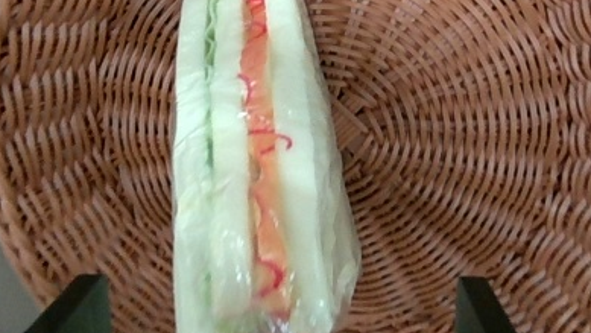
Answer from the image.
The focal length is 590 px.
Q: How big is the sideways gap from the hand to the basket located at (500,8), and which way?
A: Right: 86 mm.
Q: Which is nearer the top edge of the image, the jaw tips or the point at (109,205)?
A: The point at (109,205).
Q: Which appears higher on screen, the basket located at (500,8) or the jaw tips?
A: The basket located at (500,8).
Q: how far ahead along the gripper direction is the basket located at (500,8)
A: Around 104 mm.
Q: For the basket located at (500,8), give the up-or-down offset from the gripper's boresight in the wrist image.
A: Up: 74 mm.
